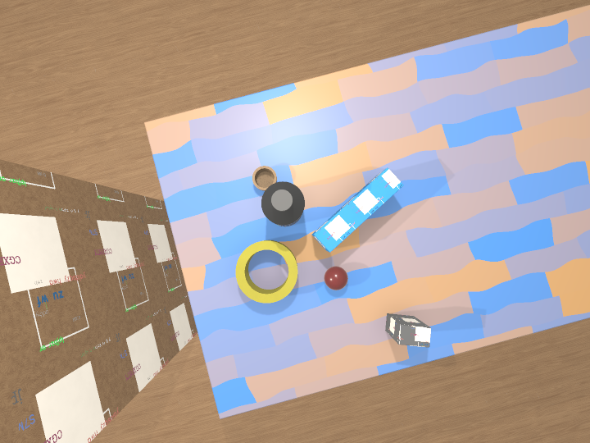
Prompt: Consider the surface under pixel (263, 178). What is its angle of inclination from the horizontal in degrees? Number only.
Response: 1

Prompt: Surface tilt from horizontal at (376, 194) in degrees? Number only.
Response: 0

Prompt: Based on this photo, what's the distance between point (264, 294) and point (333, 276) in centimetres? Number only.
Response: 12

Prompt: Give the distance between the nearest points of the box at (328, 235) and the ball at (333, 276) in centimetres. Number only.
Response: 3

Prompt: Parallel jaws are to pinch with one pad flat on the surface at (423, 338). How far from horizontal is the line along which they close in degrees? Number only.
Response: 90

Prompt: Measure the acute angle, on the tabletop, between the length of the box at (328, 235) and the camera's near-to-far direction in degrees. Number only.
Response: 46

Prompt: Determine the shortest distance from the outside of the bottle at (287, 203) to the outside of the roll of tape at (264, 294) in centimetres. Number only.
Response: 3

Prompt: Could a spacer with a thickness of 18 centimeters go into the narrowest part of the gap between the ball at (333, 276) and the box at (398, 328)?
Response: no

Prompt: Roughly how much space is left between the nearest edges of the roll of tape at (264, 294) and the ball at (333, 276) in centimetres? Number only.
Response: 5

